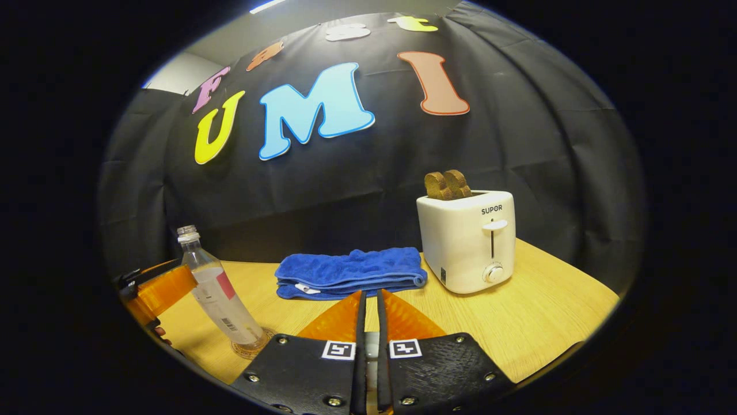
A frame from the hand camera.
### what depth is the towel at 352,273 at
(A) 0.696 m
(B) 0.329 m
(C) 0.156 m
(B) 0.329 m

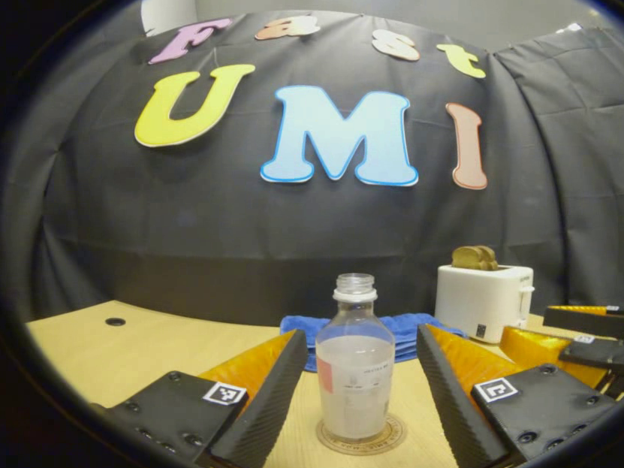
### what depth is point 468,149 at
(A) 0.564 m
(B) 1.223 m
(A) 0.564 m

